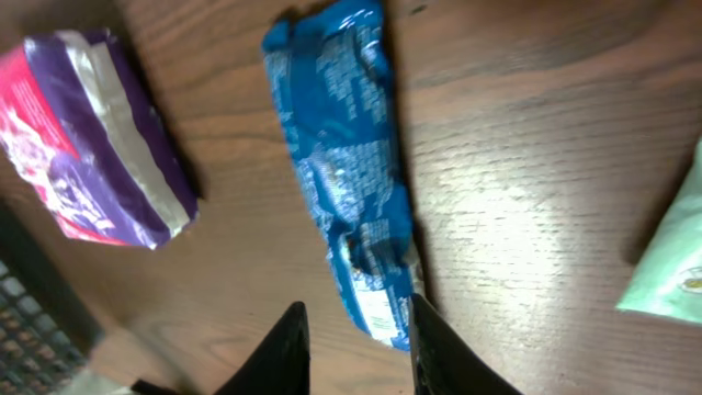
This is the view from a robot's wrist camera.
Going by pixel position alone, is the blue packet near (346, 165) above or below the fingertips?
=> above
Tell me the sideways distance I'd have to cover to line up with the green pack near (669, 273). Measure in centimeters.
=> 12.4 centimeters to the right
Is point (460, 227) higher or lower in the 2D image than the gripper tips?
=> higher
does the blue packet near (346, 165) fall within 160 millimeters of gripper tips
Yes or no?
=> yes
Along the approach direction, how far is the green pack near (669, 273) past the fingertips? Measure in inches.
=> 1.6 inches
